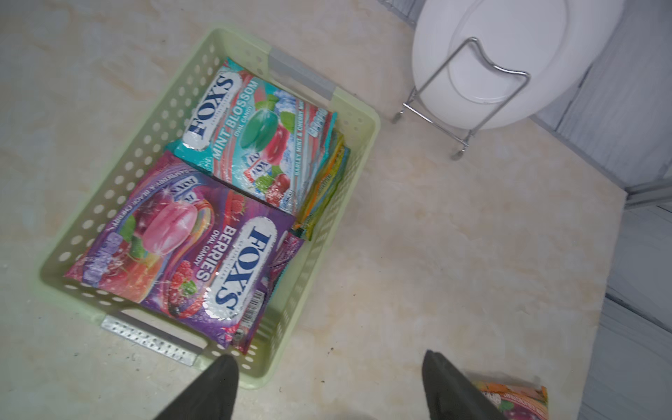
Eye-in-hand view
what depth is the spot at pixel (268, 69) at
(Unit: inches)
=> About 11.3 in.
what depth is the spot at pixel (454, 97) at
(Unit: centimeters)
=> About 31.5 cm.
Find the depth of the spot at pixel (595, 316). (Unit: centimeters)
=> About 39.5 cm.
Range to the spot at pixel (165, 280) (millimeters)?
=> About 208 mm.
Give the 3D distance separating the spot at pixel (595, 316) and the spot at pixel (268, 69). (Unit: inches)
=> About 24.5 in.
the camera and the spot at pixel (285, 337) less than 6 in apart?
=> No.
